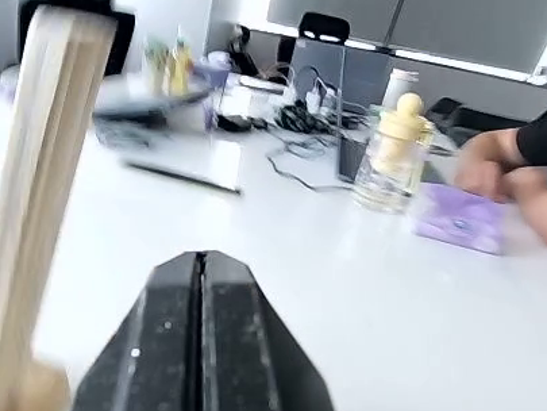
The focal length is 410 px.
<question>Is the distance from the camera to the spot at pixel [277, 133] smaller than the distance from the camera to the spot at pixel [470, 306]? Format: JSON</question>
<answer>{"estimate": false}</answer>
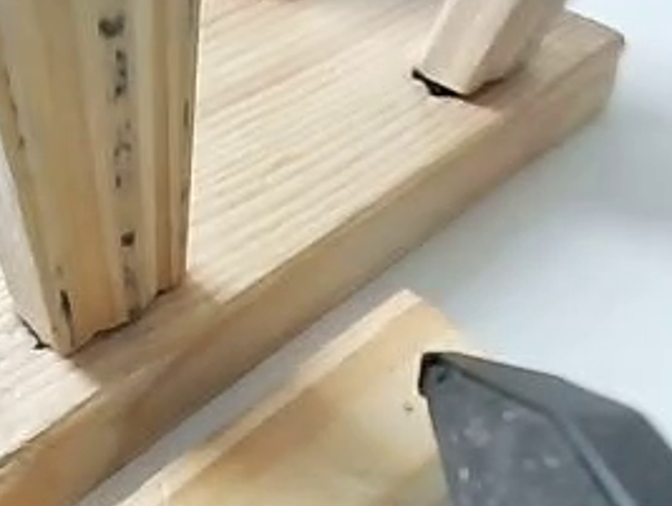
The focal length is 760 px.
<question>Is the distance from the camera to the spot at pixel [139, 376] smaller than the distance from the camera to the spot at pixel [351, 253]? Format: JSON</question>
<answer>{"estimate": true}</answer>
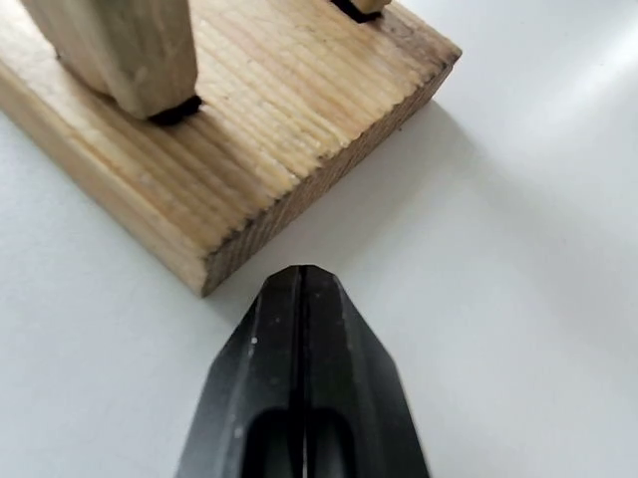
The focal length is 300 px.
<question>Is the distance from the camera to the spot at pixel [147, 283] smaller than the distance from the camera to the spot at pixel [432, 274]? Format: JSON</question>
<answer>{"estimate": true}</answer>
